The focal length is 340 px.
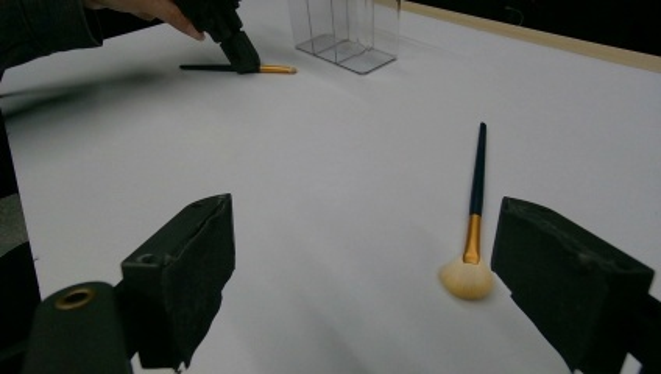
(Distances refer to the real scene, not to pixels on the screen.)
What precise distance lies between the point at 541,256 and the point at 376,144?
0.671 ft

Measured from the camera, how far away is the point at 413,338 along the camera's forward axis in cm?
16.2

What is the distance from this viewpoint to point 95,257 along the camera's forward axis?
0.218 meters

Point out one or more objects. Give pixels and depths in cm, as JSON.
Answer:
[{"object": "small brush", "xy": [276, 69], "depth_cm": 38.6}, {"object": "box", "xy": [346, 27], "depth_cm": 34.4}, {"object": "big brush", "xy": [471, 211], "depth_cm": 20.9}]

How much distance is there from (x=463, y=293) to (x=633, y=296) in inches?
4.66

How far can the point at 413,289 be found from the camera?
0.180 metres

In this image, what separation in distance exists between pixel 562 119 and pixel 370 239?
19.8 cm

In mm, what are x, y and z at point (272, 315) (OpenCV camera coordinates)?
(-31, 68, 178)

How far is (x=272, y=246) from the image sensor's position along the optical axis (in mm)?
210

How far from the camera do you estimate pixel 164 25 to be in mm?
554

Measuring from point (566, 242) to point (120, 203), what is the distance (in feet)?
0.909

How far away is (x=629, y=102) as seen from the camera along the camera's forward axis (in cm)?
28.4

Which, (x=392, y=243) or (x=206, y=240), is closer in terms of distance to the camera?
(x=206, y=240)

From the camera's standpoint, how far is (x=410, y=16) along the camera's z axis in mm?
484

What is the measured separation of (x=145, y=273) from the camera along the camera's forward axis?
62mm

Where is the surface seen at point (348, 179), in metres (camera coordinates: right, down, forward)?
(0.013, -0.005, 0.248)

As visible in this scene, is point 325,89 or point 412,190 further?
point 325,89

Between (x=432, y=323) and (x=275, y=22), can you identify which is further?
(x=275, y=22)
